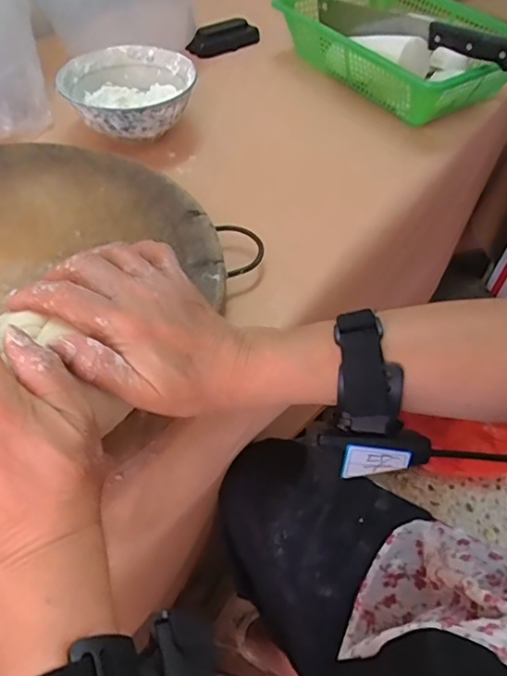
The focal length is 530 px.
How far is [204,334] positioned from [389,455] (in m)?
0.135

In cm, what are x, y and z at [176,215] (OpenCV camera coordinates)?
(-6.6, -10.5, 45.9)

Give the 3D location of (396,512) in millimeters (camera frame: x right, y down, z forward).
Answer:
(132, 161, 496)

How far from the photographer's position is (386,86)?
623 millimetres

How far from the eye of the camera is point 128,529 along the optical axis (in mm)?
360

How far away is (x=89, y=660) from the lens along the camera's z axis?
0.221 m

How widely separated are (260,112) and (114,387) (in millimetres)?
455

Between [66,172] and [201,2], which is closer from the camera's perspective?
[66,172]

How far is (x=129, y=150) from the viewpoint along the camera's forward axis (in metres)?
0.591

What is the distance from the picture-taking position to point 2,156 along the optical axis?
0.509 meters

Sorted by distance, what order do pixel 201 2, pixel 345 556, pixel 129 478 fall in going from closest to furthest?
1. pixel 129 478
2. pixel 345 556
3. pixel 201 2

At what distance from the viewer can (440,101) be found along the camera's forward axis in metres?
0.590

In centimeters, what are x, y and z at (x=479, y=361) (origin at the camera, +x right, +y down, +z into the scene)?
(12.1, 1.2, 28.3)

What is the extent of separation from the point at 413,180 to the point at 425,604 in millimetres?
439

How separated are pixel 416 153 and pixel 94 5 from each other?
0.428 metres

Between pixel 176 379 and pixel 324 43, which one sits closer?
pixel 176 379

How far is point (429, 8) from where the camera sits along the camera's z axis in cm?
75.4

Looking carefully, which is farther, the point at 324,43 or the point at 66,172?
the point at 324,43

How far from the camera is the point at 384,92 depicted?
63.7 cm

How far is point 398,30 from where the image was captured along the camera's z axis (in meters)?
0.635

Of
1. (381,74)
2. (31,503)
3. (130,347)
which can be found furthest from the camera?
(381,74)

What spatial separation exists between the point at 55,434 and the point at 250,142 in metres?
0.478

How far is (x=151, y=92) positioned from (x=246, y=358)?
1.478 ft
